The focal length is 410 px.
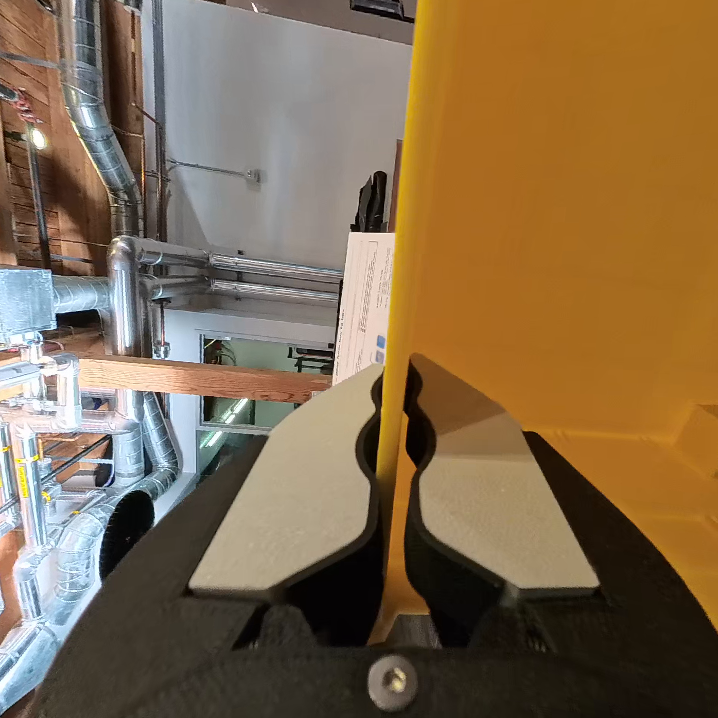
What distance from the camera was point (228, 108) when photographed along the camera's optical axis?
14.205ft

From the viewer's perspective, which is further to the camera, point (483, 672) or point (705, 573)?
point (705, 573)

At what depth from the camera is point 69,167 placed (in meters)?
3.741

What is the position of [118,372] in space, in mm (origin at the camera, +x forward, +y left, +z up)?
(2771, 1487, -108)

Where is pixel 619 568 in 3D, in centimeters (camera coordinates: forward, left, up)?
(5.9, -4.1, -3.3)

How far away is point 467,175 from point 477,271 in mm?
34

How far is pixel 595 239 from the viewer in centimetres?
15.6

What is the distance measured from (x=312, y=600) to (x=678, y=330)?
185 mm

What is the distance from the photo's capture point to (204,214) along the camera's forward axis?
449.9 centimetres

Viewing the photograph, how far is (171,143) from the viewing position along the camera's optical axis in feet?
14.365

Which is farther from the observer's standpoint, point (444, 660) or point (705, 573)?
point (705, 573)

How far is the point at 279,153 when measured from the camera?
4.407 m

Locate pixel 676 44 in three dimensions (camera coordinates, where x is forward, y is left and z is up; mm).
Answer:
(135, -104, 101)

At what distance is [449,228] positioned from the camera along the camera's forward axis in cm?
15.6

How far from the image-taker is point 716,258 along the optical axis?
15.6cm

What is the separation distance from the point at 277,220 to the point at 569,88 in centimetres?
464.9

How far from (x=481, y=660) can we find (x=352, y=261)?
0.618 meters

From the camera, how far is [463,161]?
14.9 cm

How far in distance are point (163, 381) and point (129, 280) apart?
70.8 cm
